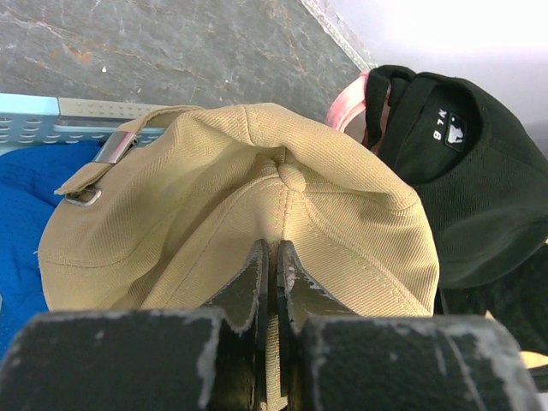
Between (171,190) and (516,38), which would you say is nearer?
(171,190)

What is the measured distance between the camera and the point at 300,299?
0.083 meters

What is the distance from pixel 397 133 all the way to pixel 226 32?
26.1cm

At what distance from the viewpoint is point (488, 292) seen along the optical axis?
581mm

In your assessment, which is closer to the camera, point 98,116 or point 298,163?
point 298,163

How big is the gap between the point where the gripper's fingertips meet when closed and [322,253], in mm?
23

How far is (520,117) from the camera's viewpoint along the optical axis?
2.023ft

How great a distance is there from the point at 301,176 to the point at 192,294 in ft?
0.235

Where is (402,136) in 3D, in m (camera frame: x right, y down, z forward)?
(0.087, -0.048, 0.235)

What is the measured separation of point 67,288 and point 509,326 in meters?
0.668

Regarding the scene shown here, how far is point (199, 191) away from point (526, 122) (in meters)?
0.706

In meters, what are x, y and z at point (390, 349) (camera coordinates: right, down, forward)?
(0.010, 0.014, 0.031)

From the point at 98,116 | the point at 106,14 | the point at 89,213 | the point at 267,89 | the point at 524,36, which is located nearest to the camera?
the point at 89,213

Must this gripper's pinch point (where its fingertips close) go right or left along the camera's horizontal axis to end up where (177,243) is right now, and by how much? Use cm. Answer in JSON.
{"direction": "left", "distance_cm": 4.7}

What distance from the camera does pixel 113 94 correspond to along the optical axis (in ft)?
0.991

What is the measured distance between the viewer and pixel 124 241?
0.479 feet

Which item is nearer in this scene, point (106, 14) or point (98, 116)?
point (98, 116)

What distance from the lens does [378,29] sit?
1.652 ft

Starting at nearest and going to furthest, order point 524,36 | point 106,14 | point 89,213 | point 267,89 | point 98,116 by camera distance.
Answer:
point 89,213 < point 98,116 < point 106,14 < point 267,89 < point 524,36

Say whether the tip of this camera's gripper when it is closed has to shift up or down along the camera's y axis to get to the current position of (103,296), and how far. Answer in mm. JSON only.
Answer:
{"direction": "down", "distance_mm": 22}

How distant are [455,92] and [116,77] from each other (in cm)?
28.7

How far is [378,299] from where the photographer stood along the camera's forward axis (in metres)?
0.149

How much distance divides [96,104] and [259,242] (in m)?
0.158

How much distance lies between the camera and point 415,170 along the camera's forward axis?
235mm

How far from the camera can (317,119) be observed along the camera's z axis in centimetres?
49.5

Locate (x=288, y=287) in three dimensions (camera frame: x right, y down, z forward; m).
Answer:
(0.002, 0.023, 0.092)

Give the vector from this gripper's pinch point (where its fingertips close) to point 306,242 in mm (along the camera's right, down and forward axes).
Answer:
(15, -2, 4)
